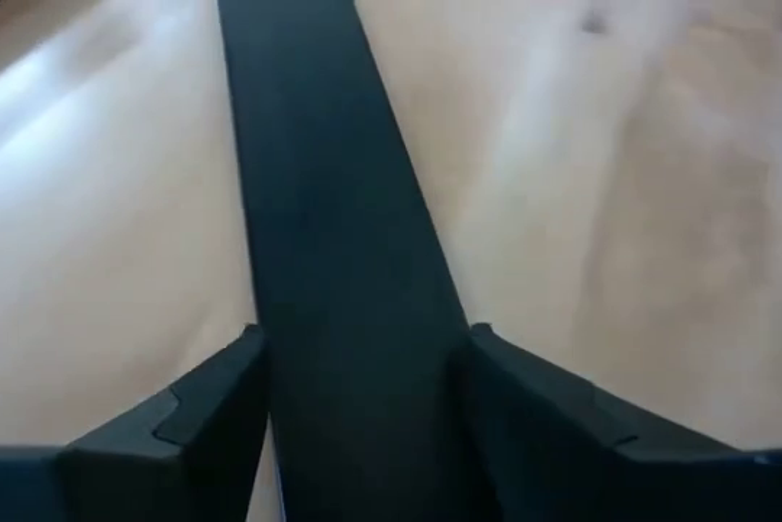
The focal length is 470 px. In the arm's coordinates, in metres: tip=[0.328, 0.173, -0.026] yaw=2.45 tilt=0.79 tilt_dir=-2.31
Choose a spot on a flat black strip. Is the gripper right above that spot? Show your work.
Flat black strip: pixel (341, 276)
Where the gripper would land: (365, 347)
Offset right in the image ≈ -0.007 m
Offset up in the image ≈ 0.011 m
Image right, in the arm's axes = (cos(yaw), sin(yaw)) = (cos(2.45), sin(2.45)) = (-0.770, 0.638)
Image up, in the arm's axes = (-sin(yaw), cos(yaw)) = (-0.638, -0.770)
Move = offset right * image right + offset up * image up = -0.007 * (-0.770, 0.638) + 0.011 * (-0.638, -0.770) = (-0.002, -0.013) m
Goal = tip + move = (0.328, 0.173) + (-0.002, -0.013) = (0.326, 0.160) m
Length of the move = sqrt((-0.002)^2 + (-0.013)^2) = 0.013 m
Lined up (within 0.02 m)? 0.013 < 0.02, so yes
